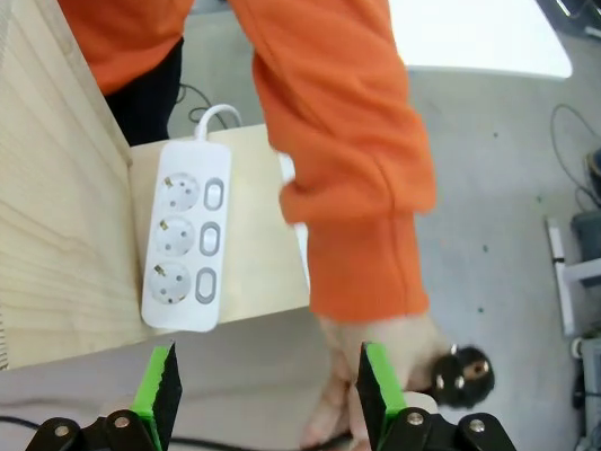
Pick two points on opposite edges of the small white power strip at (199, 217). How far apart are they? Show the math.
Actual size ≈ 7.0 cm
Edge pixels: (152, 213), (226, 220)
Size in pixels = √((226 - 152)² + (220 - 213)²) = 74 px
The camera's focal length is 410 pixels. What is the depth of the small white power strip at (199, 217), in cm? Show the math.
Depth = focal length · actual size / size in pixels = 410 · 7.0 / 74 = 38.8 cm
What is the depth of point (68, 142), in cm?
22.0
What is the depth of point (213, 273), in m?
0.361
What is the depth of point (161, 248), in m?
0.363
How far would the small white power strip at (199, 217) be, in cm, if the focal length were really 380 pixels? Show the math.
Depth = focal length · actual size / size in pixels = 380 · 7.0 / 74 = 35.9 cm
